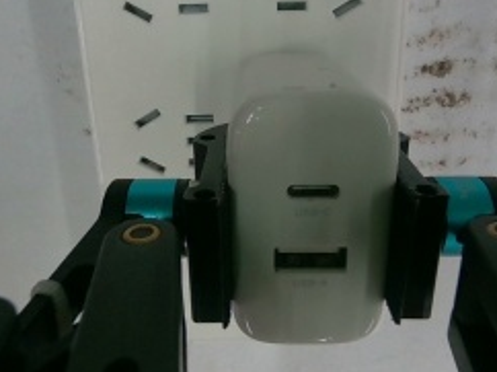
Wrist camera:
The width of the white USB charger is 3.0 centimetres.
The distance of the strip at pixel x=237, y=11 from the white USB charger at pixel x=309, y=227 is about 5.9 centimetres.
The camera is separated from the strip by 11.5 centimetres.
